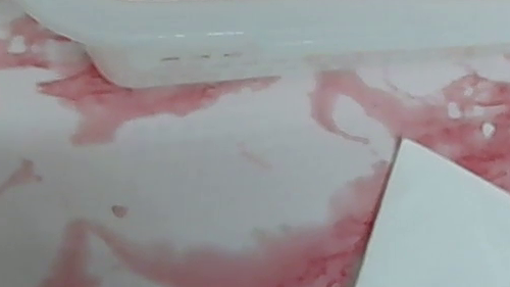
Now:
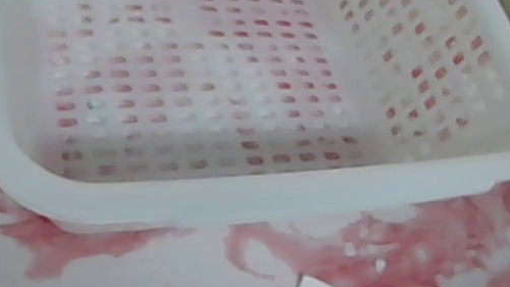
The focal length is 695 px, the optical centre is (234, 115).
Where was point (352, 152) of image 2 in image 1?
out of view
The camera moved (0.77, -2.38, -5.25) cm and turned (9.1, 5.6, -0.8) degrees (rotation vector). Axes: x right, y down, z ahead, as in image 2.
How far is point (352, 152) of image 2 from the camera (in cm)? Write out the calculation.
In image 1: out of view, so can't triangulate
Depth by eye ≈ 39.4 cm
